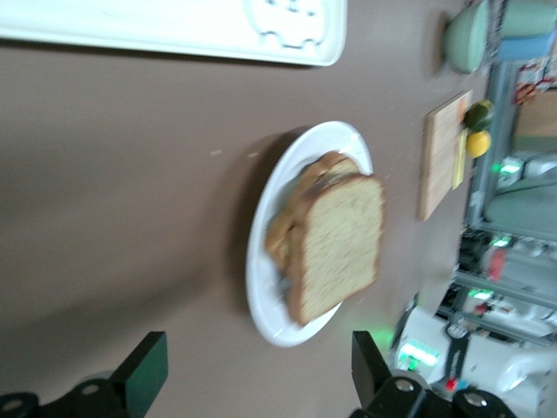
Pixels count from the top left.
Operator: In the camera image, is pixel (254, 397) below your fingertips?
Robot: yes
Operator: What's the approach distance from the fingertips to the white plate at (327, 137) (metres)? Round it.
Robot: roughly 0.16 metres
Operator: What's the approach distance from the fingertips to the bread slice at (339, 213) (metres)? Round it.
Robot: roughly 0.13 metres
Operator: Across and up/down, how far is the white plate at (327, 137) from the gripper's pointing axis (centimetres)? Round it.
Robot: 5 centimetres right, 12 centimetres up
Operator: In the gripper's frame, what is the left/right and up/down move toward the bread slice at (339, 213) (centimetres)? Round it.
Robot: 6 centimetres right, 5 centimetres up
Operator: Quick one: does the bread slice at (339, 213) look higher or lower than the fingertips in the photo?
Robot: higher
